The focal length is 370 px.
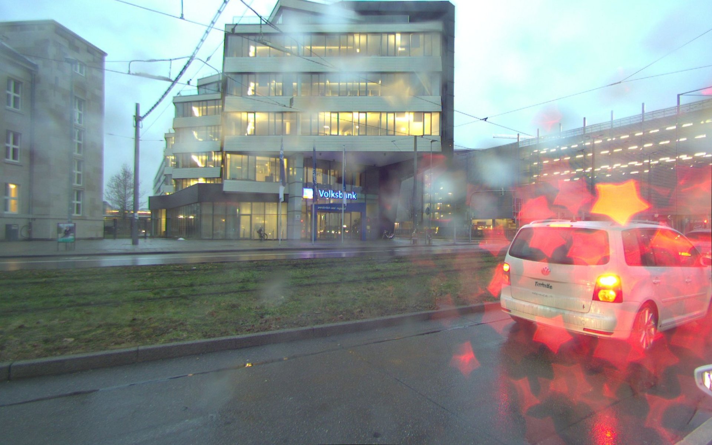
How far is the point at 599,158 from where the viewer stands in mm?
76117

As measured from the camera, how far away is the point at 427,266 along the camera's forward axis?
1272 cm

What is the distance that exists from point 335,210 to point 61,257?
3043 centimetres

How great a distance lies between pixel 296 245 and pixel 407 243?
9275 mm

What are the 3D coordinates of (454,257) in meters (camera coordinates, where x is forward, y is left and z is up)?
(15.89, -4.19, -1.34)

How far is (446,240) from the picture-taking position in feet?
104

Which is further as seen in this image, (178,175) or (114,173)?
(114,173)

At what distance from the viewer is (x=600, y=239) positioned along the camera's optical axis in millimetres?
4501

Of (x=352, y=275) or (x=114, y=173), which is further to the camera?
(x=114, y=173)

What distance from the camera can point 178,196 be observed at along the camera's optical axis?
4440cm

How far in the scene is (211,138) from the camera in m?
52.9

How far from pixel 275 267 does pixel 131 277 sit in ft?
12.7

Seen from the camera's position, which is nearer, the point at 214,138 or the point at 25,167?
the point at 25,167

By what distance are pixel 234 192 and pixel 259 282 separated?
102 feet

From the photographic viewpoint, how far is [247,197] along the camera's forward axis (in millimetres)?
37561

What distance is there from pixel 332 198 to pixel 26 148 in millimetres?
26966

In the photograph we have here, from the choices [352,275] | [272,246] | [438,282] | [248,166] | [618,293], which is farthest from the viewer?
[248,166]

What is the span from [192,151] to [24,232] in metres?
30.9

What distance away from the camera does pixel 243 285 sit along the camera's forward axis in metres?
8.19

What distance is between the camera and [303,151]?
1432 inches

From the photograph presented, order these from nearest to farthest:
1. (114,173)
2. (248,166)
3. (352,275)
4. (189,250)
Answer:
(352,275) → (189,250) → (248,166) → (114,173)

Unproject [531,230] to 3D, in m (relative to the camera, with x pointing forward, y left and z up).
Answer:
(4.98, -2.36, -0.07)

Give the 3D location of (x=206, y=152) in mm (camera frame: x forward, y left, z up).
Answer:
(53542, 22354, 10216)
